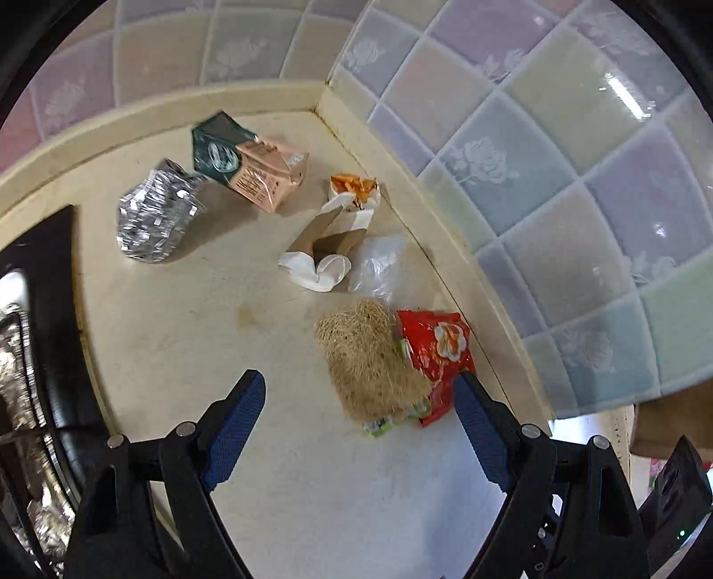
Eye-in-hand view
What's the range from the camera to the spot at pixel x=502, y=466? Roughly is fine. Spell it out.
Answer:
six centimetres
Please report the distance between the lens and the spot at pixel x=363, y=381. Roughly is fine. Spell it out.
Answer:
sixteen centimetres
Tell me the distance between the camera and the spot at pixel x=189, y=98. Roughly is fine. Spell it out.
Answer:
nineteen centimetres
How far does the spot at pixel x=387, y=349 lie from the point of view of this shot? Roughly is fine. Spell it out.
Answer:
seventeen centimetres
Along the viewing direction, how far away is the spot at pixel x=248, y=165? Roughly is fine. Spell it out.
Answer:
eighteen centimetres
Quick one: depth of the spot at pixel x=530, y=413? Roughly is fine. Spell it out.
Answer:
twenty-three centimetres
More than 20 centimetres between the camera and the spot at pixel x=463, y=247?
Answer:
yes
